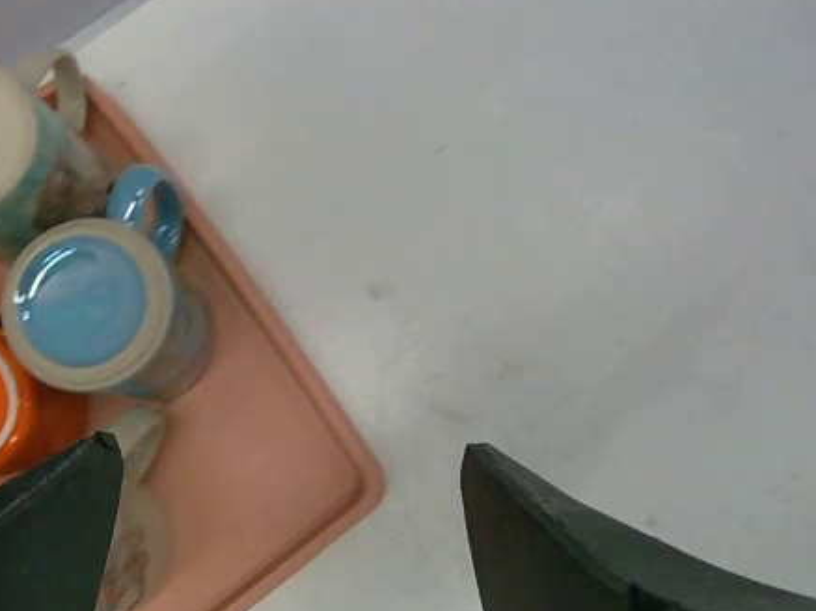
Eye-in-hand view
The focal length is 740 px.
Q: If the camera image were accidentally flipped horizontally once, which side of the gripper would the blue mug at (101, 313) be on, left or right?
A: Right
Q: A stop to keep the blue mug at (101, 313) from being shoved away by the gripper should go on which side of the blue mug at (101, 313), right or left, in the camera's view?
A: Left
